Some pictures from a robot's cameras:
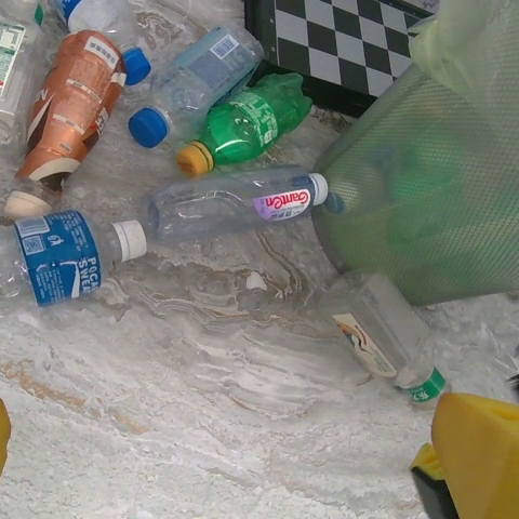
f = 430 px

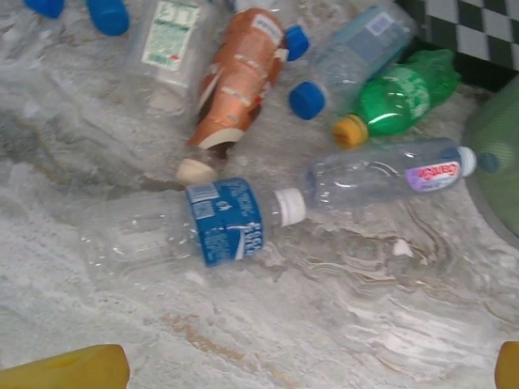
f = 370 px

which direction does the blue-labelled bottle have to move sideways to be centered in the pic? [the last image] left
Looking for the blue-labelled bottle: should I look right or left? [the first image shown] left
